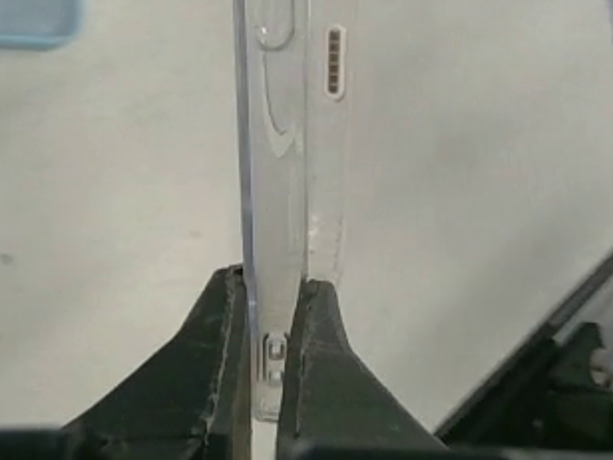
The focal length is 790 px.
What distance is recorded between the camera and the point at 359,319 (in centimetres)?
45.7

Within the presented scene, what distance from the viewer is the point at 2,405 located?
31.6 centimetres

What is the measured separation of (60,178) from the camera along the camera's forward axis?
0.33m

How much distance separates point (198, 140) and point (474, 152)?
0.755 feet

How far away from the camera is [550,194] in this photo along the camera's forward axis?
1.988 feet

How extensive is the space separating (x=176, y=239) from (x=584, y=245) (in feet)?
1.31

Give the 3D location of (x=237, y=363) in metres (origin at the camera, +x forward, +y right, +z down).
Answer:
(0.102, -0.009, 0.017)

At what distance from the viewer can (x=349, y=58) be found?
450 millimetres

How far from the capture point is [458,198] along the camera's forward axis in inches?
20.62

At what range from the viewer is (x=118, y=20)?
349mm

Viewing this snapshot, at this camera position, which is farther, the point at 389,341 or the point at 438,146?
the point at 438,146

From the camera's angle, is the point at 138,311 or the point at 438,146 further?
the point at 438,146

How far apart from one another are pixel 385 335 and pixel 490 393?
122mm

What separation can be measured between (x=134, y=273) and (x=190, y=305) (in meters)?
0.04

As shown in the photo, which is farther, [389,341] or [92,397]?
[389,341]

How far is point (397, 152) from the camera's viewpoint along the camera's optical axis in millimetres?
480

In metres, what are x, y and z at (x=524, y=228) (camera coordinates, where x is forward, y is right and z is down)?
(0.581, 0.162, -0.002)

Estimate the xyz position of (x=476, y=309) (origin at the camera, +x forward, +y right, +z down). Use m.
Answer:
(0.538, 0.116, 0.054)

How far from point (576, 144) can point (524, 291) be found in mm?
139

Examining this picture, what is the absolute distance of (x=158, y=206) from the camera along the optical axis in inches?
14.36

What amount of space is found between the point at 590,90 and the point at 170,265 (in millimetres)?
433

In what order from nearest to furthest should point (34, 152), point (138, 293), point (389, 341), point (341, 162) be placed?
point (34, 152), point (138, 293), point (341, 162), point (389, 341)

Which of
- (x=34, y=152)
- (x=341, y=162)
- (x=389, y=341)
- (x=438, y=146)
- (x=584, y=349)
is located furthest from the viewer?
(x=584, y=349)
